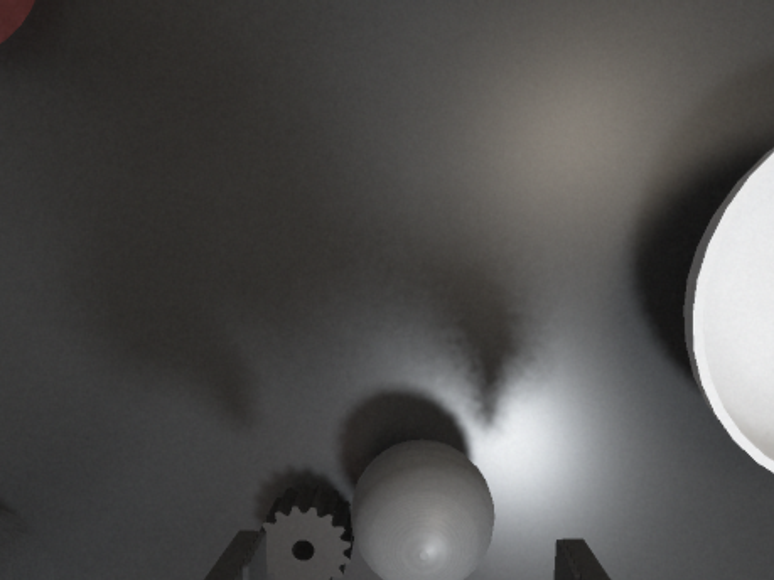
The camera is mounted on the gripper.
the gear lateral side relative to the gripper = left
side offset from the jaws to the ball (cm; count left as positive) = -0.4
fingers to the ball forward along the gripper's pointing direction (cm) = 1.5
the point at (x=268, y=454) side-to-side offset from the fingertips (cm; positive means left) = +5.6
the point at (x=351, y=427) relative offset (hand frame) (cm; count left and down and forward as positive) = (+2.3, -1.8, +6.1)
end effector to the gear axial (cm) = 4.4
